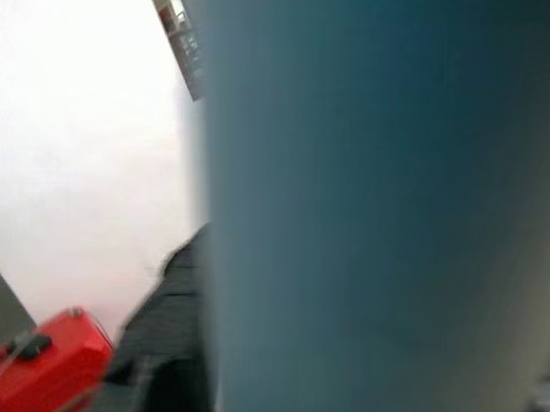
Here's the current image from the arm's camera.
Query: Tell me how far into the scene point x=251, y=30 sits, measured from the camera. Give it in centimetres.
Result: 4.5 cm
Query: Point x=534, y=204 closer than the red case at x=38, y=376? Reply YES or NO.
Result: YES
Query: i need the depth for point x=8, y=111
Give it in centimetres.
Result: 79.9 cm
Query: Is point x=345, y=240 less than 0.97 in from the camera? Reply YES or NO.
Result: NO
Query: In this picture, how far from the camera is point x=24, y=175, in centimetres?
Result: 84.9 cm
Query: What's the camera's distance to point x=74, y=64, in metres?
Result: 0.826 m
